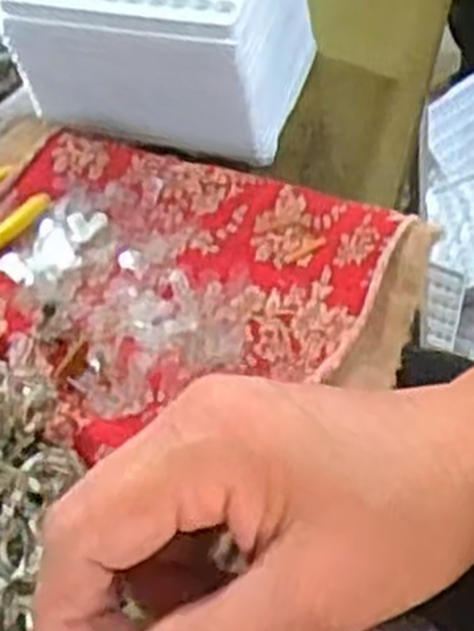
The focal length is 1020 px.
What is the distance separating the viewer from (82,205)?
1.636ft

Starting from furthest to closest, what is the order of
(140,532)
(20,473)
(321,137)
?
(321,137) → (20,473) → (140,532)

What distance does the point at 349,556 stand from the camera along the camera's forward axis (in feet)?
0.79

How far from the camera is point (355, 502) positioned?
24.4 centimetres

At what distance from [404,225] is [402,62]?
13.2 cm

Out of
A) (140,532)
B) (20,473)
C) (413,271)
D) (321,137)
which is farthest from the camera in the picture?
(321,137)

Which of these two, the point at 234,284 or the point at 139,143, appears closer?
the point at 234,284

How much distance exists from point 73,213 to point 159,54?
8.6 centimetres

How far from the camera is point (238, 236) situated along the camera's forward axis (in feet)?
1.56

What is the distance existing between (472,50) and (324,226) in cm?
103.3

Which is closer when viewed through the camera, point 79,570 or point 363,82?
point 79,570

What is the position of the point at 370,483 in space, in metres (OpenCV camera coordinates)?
(0.032, 0.041, 0.246)

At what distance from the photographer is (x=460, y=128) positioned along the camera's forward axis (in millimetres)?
1045

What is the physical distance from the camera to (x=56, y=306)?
0.46 m

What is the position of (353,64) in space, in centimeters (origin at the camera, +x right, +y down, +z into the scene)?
(6.3, -13.6, 54.7)

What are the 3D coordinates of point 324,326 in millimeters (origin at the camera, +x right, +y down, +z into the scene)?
(38, 5, 438)

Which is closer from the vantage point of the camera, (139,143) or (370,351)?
(370,351)

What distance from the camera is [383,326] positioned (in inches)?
17.32

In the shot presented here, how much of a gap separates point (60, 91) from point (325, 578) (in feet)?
1.15

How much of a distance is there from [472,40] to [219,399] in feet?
4.10

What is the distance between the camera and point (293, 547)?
0.786ft

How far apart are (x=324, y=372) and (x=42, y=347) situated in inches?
4.87

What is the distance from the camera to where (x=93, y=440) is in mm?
422
